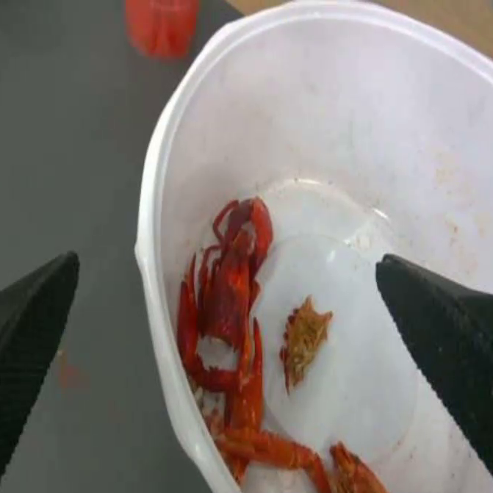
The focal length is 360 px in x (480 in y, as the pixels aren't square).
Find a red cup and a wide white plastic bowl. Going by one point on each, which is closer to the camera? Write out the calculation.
Red cup: at (160, 24), depth ≈ 26.4 cm
Wide white plastic bowl: at (380, 138), depth ≈ 23.0 cm
Depths: 23.0 < 26.4
Closer: wide white plastic bowl
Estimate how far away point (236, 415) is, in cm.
18.2
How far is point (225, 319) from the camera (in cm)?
19.4
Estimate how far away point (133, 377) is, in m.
0.191
